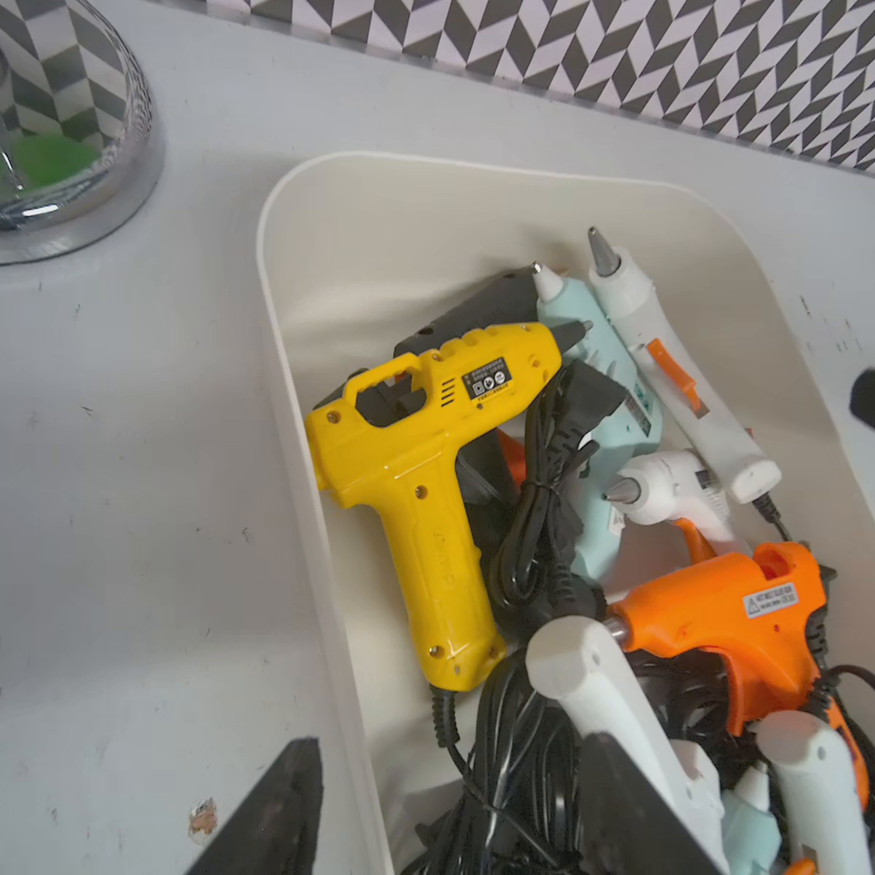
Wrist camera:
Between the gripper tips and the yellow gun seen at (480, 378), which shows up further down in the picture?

the gripper tips

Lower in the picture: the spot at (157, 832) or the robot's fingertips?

the spot at (157, 832)

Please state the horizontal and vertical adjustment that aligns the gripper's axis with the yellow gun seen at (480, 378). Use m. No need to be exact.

0.03 metres right and 0.02 metres up

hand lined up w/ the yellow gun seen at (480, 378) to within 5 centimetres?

yes

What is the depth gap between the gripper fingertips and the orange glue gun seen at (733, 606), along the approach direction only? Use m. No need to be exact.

approx. 0.09 metres

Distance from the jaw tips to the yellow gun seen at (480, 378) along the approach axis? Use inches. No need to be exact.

approx. 5 inches

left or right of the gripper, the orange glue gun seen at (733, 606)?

right

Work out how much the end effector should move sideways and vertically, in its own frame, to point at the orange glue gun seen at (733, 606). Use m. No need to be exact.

0.14 metres right and 0.06 metres down

